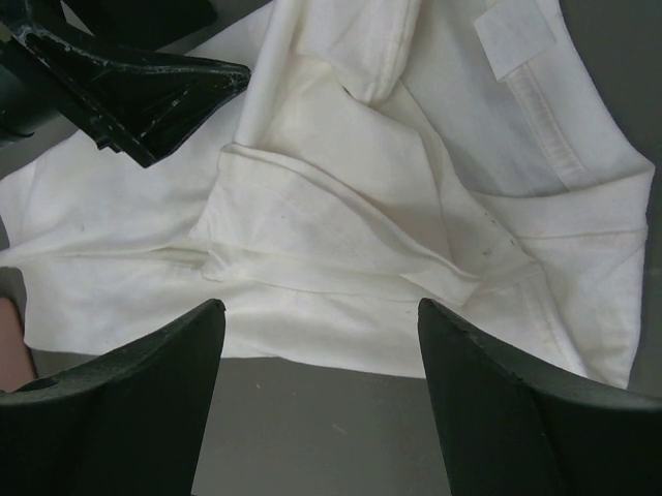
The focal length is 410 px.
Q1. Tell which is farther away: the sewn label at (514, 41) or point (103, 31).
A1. Point (103, 31)

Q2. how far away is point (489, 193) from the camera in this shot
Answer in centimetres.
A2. 20.3 cm

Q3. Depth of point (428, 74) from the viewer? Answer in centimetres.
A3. 20.8 cm

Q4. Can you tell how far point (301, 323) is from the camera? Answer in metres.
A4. 0.280 m

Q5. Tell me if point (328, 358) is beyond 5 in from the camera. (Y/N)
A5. Y

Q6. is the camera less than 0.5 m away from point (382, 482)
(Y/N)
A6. Y

